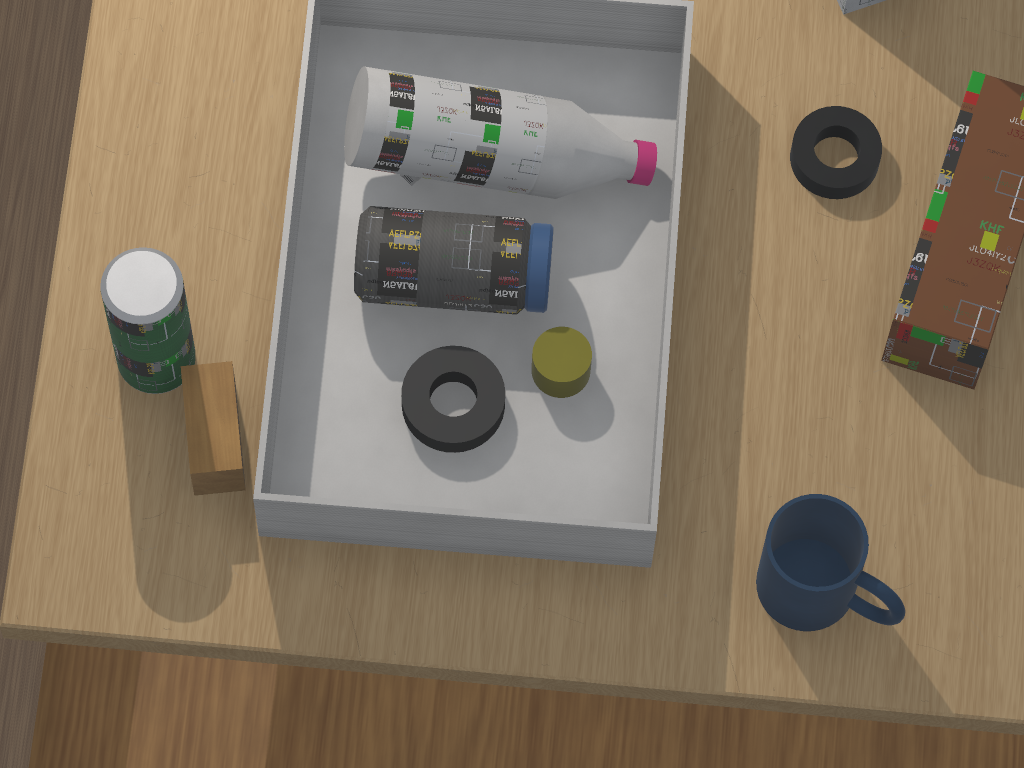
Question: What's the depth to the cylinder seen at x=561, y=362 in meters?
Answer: 2.53

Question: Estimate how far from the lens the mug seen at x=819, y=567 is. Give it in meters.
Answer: 2.51

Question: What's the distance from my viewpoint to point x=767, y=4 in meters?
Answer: 2.67

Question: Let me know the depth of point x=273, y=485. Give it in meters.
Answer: 2.53

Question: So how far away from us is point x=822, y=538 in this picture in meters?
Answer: 2.51

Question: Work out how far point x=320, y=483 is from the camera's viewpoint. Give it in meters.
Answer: 2.53

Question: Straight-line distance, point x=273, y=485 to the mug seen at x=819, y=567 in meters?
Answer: 0.37

